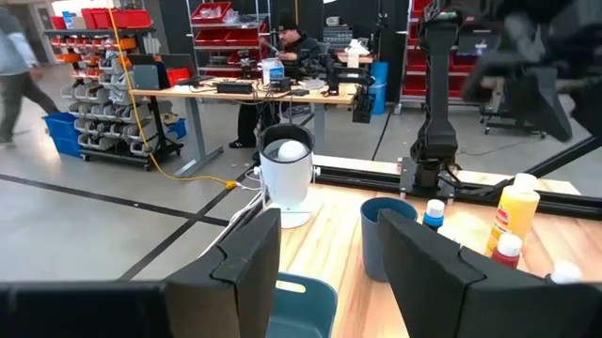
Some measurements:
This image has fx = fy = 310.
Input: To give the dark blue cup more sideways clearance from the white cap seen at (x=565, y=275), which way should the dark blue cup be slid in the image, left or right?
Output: left
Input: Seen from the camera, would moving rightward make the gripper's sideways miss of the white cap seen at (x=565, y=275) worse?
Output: no
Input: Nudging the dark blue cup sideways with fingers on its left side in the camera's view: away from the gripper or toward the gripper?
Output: away from the gripper
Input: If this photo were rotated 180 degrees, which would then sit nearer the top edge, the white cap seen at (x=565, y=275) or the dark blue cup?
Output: the white cap
